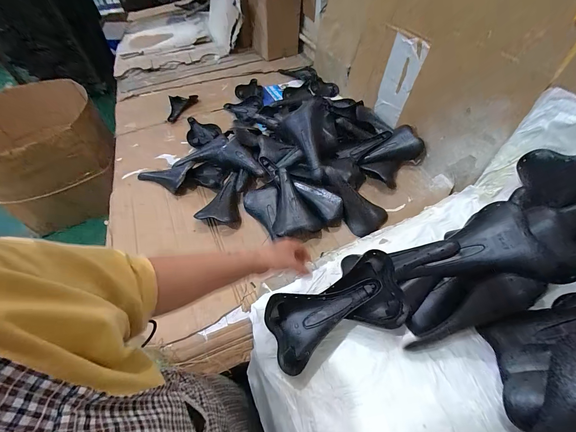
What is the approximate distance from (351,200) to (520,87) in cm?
51.8

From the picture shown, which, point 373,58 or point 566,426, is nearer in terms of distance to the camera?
point 566,426

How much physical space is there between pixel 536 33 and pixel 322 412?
998mm

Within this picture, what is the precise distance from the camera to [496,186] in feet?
2.28

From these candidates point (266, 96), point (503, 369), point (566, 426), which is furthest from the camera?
point (266, 96)

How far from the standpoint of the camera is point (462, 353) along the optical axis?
50.2 cm

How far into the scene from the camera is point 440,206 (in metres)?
0.77

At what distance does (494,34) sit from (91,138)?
1.91 meters

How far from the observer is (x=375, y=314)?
525 mm

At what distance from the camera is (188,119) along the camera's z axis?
1.27 m

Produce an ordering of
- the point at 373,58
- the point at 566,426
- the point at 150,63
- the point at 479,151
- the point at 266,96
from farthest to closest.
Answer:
the point at 150,63
the point at 266,96
the point at 373,58
the point at 479,151
the point at 566,426

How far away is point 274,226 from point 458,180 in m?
0.65

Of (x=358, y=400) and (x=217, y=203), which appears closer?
(x=358, y=400)

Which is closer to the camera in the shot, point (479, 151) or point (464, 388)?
point (464, 388)

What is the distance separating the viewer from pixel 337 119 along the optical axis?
1047 millimetres

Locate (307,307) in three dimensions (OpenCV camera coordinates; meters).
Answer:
(0.042, 0.199, 0.549)

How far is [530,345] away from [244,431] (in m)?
0.60

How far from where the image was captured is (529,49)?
2.131ft

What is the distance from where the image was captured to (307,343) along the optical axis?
1.676 ft

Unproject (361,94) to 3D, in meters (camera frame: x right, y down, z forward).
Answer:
(0.384, -0.635, 1.330)

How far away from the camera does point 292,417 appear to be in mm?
467

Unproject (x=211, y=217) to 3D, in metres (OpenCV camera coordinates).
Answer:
(-0.250, 0.005, 0.826)

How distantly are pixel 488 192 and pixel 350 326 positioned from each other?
1.796 feet
